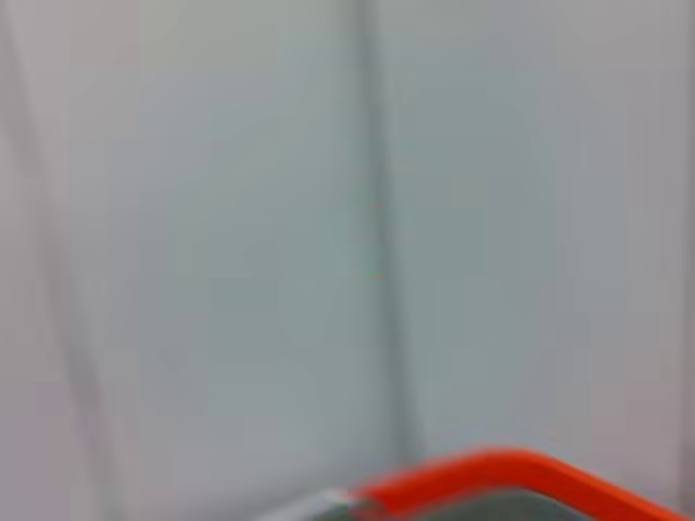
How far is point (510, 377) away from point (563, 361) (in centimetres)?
7.1

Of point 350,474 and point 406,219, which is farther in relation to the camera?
point 350,474

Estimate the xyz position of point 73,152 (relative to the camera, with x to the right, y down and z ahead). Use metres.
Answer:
(-0.249, -0.098, 0.588)

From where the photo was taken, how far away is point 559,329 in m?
0.542

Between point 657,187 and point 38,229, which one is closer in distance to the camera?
point 657,187

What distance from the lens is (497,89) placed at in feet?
1.779

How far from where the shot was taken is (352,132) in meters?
0.689

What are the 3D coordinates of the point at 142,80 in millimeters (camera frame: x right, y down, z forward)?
(-191, -164, 597)

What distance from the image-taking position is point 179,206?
0.647m

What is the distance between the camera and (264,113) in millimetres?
662

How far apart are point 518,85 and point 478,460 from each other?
28.8cm

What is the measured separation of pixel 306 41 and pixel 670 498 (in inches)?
20.04

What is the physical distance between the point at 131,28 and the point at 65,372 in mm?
324

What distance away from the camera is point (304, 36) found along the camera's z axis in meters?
0.657

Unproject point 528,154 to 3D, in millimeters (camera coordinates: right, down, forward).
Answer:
(138, -86, 522)

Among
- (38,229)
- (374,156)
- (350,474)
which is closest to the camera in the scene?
(38,229)

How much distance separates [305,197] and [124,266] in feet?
0.650

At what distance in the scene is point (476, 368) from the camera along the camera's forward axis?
0.649 m

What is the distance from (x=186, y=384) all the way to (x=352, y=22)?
1.327 feet

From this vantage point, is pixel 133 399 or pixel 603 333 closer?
pixel 603 333

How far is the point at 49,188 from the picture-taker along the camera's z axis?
1.925ft

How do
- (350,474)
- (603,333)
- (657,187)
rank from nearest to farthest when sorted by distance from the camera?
(657,187), (603,333), (350,474)

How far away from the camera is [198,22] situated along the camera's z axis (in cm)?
60.6
